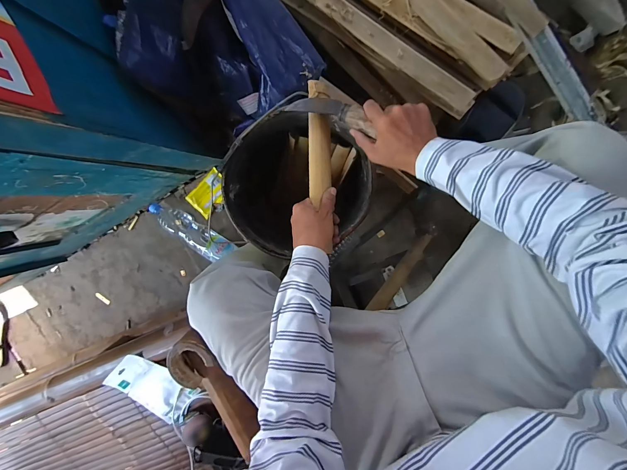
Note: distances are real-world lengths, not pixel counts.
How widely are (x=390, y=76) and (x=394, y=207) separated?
0.367m

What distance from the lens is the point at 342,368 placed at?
428mm

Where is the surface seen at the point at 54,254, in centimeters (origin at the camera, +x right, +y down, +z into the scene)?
(-79.9, 6.1, 86.9)

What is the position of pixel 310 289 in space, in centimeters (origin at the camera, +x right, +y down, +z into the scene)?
(-0.4, 7.7, 39.5)

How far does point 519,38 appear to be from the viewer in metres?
0.562

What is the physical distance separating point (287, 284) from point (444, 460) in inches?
10.61

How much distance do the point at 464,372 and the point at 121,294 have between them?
1.091m

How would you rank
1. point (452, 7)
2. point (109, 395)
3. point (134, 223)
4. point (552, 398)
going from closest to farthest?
point (552, 398) < point (452, 7) < point (109, 395) < point (134, 223)

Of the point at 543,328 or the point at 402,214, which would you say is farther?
the point at 402,214

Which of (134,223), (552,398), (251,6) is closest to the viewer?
(552,398)

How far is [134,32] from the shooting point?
0.523 m

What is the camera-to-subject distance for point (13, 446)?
2.489 feet

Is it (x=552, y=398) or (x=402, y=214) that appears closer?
(x=552, y=398)

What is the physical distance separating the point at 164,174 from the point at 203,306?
469mm

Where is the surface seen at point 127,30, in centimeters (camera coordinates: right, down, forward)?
(-34.1, -37.5, 51.8)

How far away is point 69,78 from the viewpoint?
1.373 feet

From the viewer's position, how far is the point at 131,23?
0.516 m

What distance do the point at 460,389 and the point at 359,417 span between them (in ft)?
0.481

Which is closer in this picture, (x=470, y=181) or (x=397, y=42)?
(x=470, y=181)

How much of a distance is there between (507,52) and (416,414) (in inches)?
27.47

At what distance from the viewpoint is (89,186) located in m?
0.593

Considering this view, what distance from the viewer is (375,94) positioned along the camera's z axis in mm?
731

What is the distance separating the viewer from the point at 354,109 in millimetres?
444
